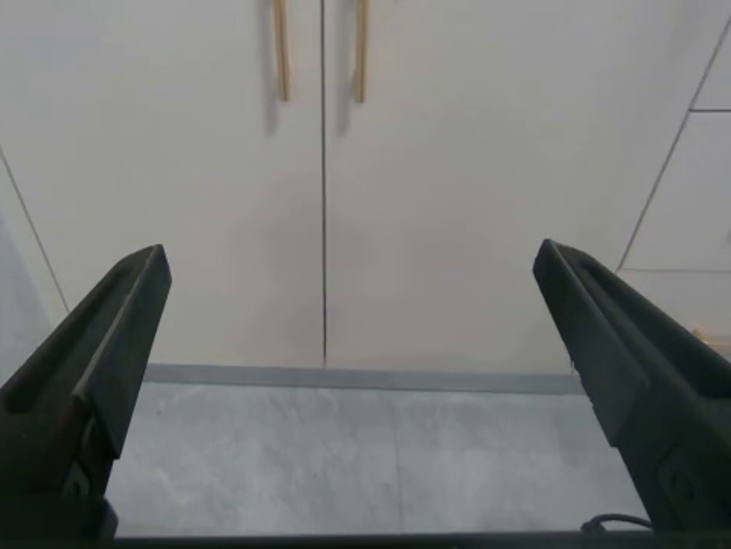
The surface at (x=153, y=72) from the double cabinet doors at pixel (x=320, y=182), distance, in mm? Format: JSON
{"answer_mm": 232}
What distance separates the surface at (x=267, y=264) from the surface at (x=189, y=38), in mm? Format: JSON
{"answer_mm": 312}
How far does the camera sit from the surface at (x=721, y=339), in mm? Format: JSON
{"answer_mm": 834}
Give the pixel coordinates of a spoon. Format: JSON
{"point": null}
